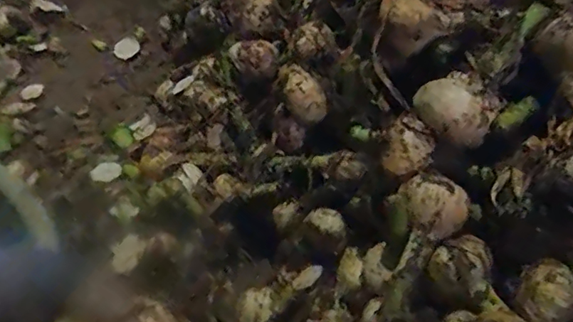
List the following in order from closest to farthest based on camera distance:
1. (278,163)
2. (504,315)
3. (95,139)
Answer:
(504,315) < (278,163) < (95,139)

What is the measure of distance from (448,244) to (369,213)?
105 mm

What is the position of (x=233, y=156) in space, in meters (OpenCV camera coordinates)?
(-0.059, -0.005, 0.563)

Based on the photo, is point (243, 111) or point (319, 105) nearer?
point (319, 105)

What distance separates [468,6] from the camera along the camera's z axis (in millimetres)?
394

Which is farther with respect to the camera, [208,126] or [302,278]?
[208,126]

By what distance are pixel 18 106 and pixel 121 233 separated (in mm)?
283

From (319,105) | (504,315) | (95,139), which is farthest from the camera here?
(95,139)

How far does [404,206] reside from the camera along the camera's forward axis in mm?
360

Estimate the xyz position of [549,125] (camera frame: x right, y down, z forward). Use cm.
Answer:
(18.0, -2.5, 33.8)

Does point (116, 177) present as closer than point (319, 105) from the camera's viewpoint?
No

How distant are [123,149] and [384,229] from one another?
34.8cm

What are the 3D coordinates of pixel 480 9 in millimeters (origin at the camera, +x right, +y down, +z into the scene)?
(152, -119, 388)

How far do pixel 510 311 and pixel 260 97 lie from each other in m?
0.317

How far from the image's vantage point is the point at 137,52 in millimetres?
791

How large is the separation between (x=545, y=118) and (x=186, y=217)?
1.173 ft

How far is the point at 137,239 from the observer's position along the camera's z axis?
0.539 m

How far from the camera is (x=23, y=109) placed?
694 mm

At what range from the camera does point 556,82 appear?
13.38 inches

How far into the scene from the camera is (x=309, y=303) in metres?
0.451

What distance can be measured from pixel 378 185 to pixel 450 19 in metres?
0.150

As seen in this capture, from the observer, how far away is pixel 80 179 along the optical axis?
597 millimetres

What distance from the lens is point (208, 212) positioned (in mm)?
529
